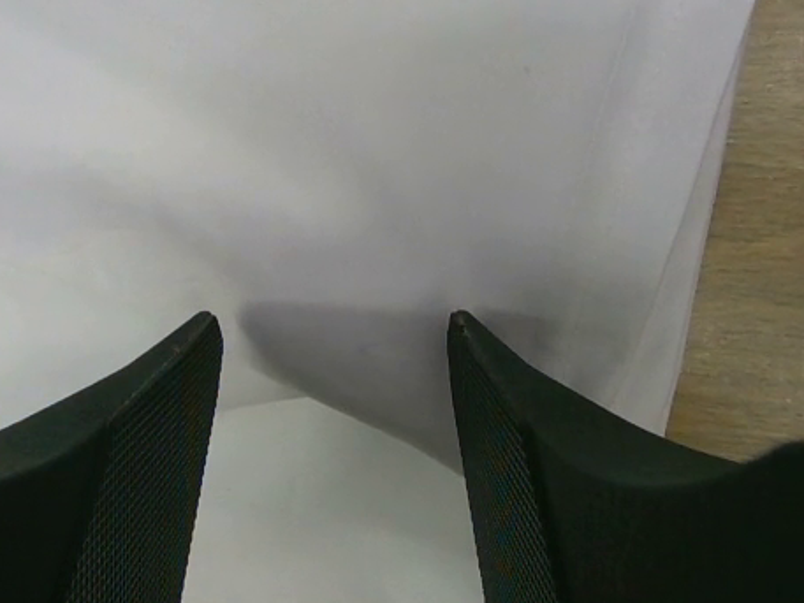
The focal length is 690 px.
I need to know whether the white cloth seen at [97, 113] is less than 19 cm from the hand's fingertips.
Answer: yes
